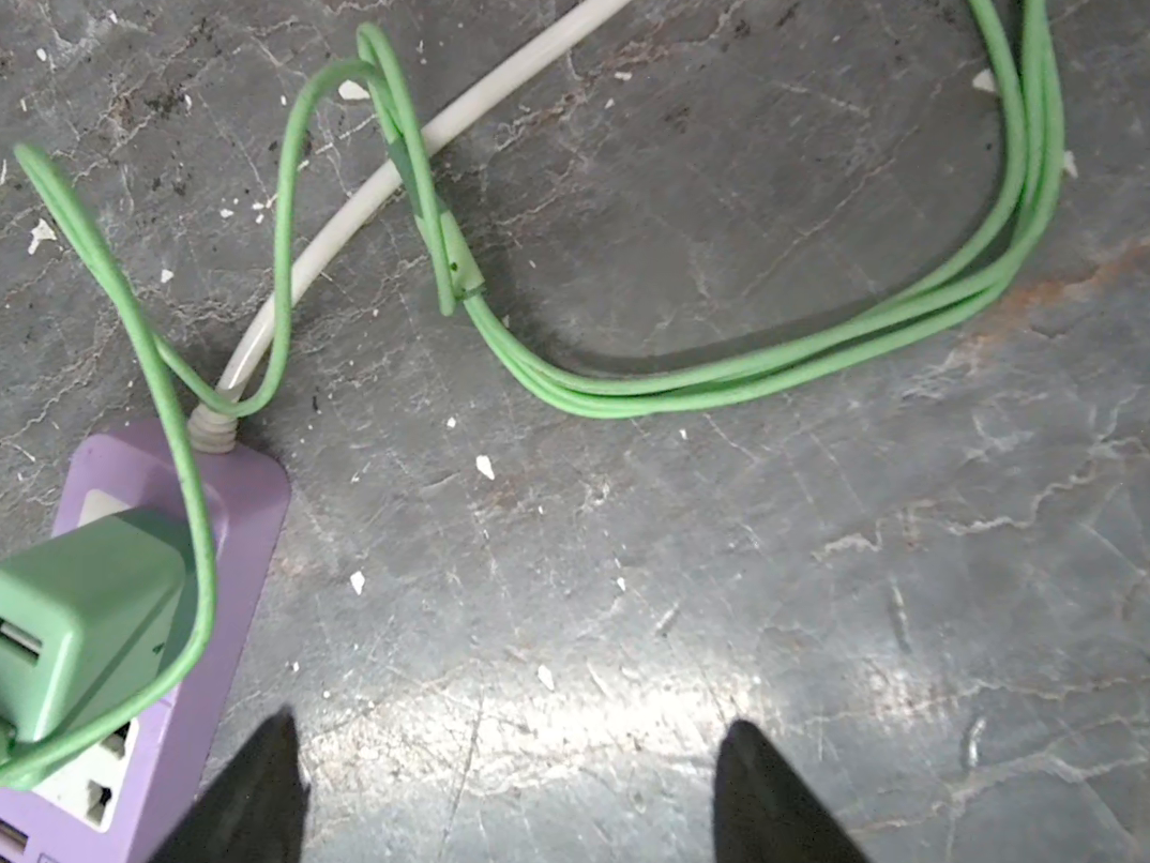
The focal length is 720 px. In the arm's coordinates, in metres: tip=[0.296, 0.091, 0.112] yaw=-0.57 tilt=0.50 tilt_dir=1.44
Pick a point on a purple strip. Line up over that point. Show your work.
Purple strip: pixel (245, 519)
Going straight down, the gripper lands at: (591, 528)
Error right in the picture: about -0.090 m
Error up in the picture: about 0.003 m
Picture right, in the arm's axes = (cos(yaw), sin(yaw)) = (cos(-0.57), sin(-0.57)) = (0.842, -0.540)
Picture up, in the arm's axes = (-sin(yaw), cos(yaw)) = (0.540, 0.842)
Move = error right * picture right + error up * picture up = -0.090 * (0.842, -0.540) + 0.003 * (0.540, 0.842) = (-0.074, 0.051) m
Goal = tip + move = (0.296, 0.091) + (-0.074, 0.051) = (0.222, 0.142) m
Length of the move = sqrt((-0.074)^2 + 0.051^2) = 0.090 m
Lined up before the move (within 0.02 m)? 0.090 >= 0.02, so no
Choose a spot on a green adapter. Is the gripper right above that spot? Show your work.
Green adapter: pixel (71, 621)
Going straight down, the gripper lands at: (591, 528)
Error right in the picture: about -0.092 m
Error up in the picture: about -0.002 m
Picture right, in the arm's axes = (cos(yaw), sin(yaw)) = (cos(-0.57), sin(-0.57)) = (0.842, -0.540)
Picture up, in the arm's axes = (-sin(yaw), cos(yaw)) = (0.540, 0.842)
Move = error right * picture right + error up * picture up = -0.092 * (0.842, -0.540) + (-0.002) * (0.540, 0.842) = (-0.079, 0.048) m
Goal = tip + move = (0.296, 0.091) + (-0.079, 0.048) = (0.217, 0.139) m
Length of the move = sqrt((-0.079)^2 + 0.048^2) = 0.092 m
Lined up (within 0.02 m)? 0.092 >= 0.02, so no
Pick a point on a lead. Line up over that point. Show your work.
Lead: pixel (1029, 142)
Going straight down, the gripper lands at: (591, 528)
Error right in the picture: about 0.102 m
Error up in the picture: about 0.091 m
Picture right, in the arm's axes = (cos(yaw), sin(yaw)) = (cos(-0.57), sin(-0.57)) = (0.842, -0.540)
Picture up, in the arm's axes = (-sin(yaw), cos(yaw)) = (0.540, 0.842)
Move = error right * picture right + error up * picture up = 0.102 * (0.842, -0.540) + 0.091 * (0.540, 0.842) = (0.135, 0.022) m
Goal = tip + move = (0.296, 0.091) + (0.135, 0.022) = (0.431, 0.113) m
Length of the move = sqrt(0.135^2 + 0.022^2) = 0.137 m
Lined up before the move (within 0.02 m)? 0.137 >= 0.02, so no
